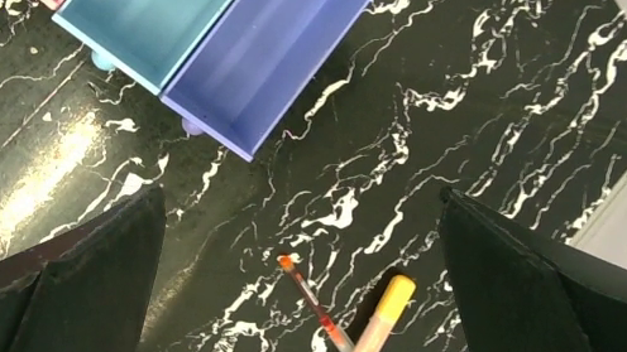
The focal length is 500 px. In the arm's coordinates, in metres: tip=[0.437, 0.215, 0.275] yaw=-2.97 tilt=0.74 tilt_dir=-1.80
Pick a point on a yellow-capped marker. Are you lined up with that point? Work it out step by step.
Yellow-capped marker: pixel (377, 328)
Where the gripper would land, going straight down: (190, 92)
Offset right in the picture ~ 0.163 m
Offset up in the picture ~ -0.236 m
Picture right, in the arm's axes = (cos(yaw), sin(yaw)) = (cos(-2.97), sin(-2.97)) = (-0.985, -0.171)
Picture up, in the arm's axes = (-sin(yaw), cos(yaw)) = (0.171, -0.985)
Move = offset right * picture right + offset up * picture up = 0.163 * (-0.985, -0.171) + (-0.236) * (0.171, -0.985) = (-0.201, 0.205) m
Goal = tip + move = (0.437, 0.215) + (-0.201, 0.205) = (0.236, 0.420) m
Length of the move = sqrt((-0.201)**2 + 0.205**2) = 0.287 m
Lined up (within 0.02 m)? 0.287 >= 0.02, so no
